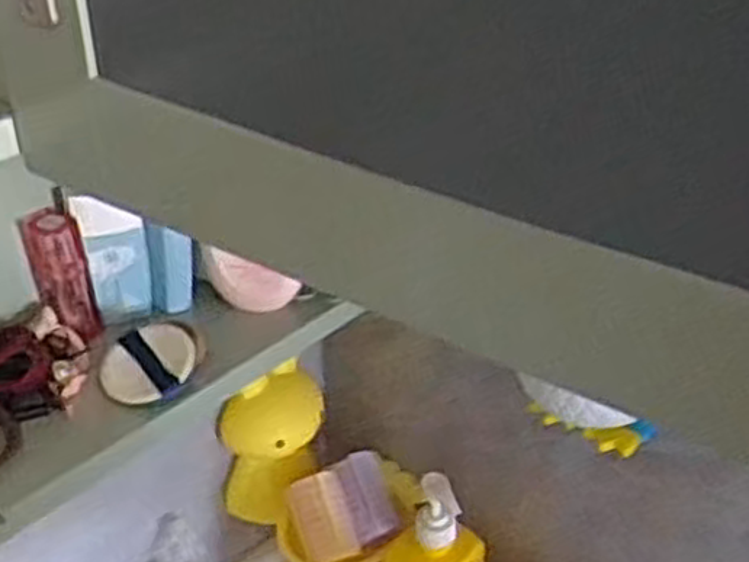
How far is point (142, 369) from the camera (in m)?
0.546
